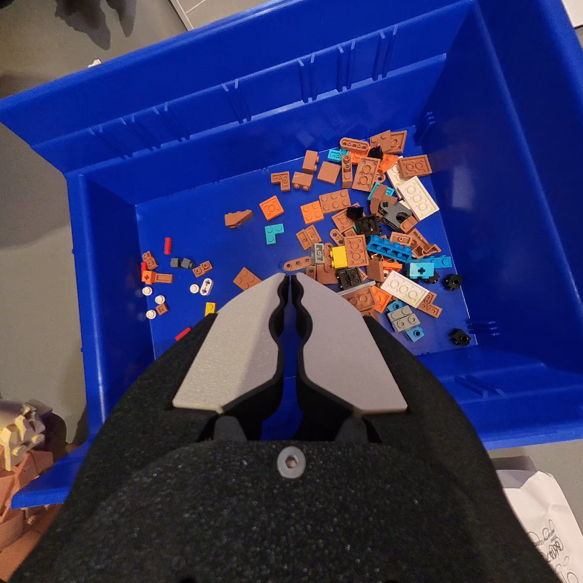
[request] What is the distance between the camera and the big blue plastic bin at (x=189, y=110)?
[reply] 158 millimeters
[request] I want to know how far the big blue plastic bin at (x=189, y=110) is from the point at (x=270, y=215).
[reply] 88 millimeters
[request] Report the point-to-point distance between the point at (x=223, y=330) and the point at (x=466, y=264).
[reply] 177 millimeters
[request] how far away is the point at (x=496, y=444) from the camera in this shot
[reply] 92 millimeters
[request] From the camera, how far is the point at (x=223, y=330)?
[reply] 88 millimeters
[request] What is the distance between the camera and the point at (x=92, y=368)?
[reply] 170 millimeters
[request] whats closer to the camera the point at (x=352, y=3) or the point at (x=270, y=215)
[reply] the point at (x=352, y=3)
[request] Depth-wise, which is further back, the point at (x=466, y=264) or the point at (x=520, y=125)?
[reply] the point at (x=466, y=264)
